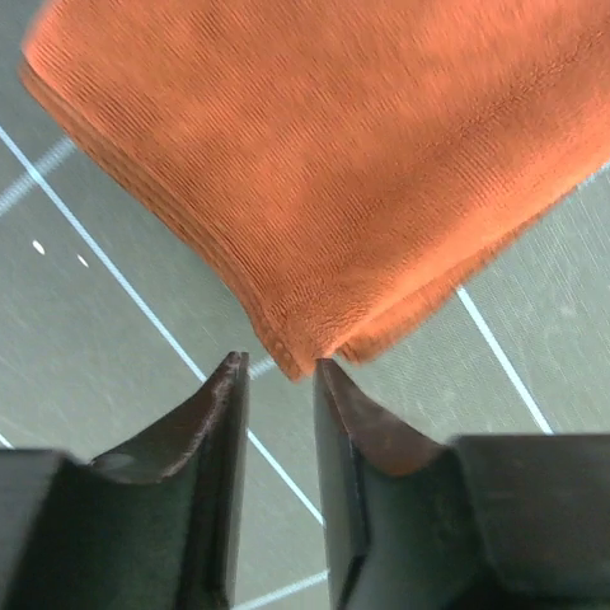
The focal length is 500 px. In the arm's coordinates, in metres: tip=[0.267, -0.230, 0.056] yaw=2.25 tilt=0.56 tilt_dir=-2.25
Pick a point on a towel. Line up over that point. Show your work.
Towel: pixel (346, 153)
Spot straight below the gripper: (294, 325)
Gap right in the picture ≈ 0.016 m
Gap up in the picture ≈ 0.060 m
Picture right, in the arm's axes = (cos(yaw), sin(yaw)) = (cos(2.25), sin(2.25)) = (-0.628, 0.778)
Picture up, in the arm's axes = (-sin(yaw), cos(yaw)) = (-0.778, -0.628)
Move = gap right × picture right + gap up × picture up = 0.016 × (-0.628, 0.778) + 0.060 × (-0.778, -0.628) = (-0.057, -0.025) m
Target = tip + move = (0.267, -0.230) + (-0.057, -0.025) = (0.210, -0.255) m
Distance to move = √((-0.057)² + (-0.025)²) = 0.062 m
Lined up before moving (within 0.02 m)? 0.062 ≥ 0.02, so no
